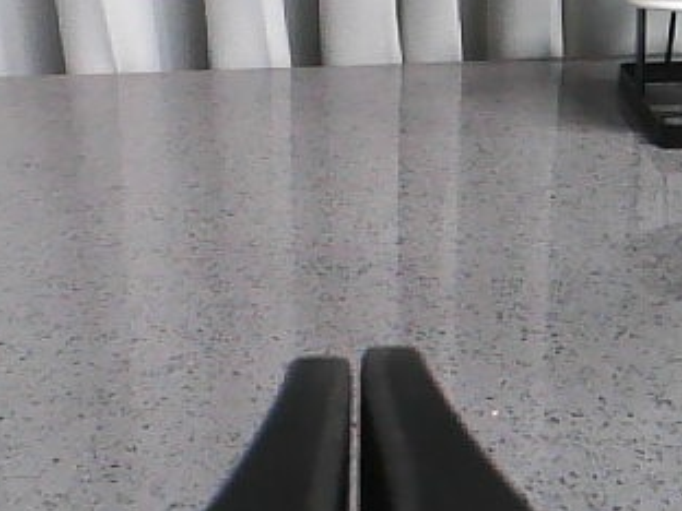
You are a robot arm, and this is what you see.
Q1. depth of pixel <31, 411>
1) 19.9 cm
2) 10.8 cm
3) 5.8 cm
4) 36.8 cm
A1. 4

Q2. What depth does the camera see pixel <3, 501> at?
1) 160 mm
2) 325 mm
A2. 2

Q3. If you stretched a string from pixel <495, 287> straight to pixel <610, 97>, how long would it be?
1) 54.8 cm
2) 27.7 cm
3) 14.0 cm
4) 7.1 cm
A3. 2

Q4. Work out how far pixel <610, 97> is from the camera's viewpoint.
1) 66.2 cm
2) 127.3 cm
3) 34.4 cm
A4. 1

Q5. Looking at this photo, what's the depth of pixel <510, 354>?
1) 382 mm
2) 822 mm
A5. 1

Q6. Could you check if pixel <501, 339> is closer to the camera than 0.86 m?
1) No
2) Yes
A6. 2

